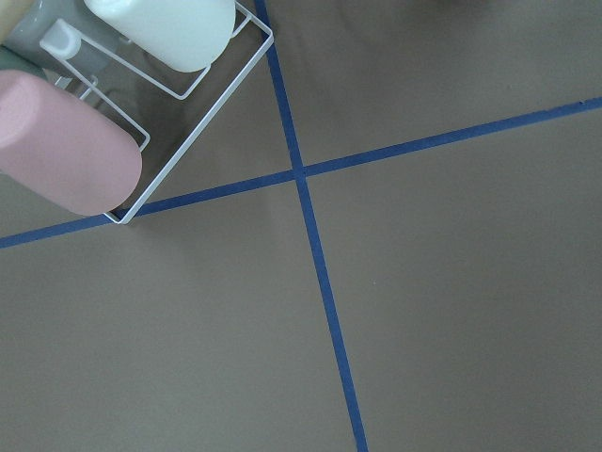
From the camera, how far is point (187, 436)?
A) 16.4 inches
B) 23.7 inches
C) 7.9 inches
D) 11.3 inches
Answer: A
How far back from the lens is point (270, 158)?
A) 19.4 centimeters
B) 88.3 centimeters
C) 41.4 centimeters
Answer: C
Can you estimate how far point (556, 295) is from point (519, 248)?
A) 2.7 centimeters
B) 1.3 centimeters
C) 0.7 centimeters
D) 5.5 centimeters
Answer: D
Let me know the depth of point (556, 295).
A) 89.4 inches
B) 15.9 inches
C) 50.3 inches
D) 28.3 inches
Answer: B
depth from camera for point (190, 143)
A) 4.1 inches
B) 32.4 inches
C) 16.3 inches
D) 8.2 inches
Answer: C
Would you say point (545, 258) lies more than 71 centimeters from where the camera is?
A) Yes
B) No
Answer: B
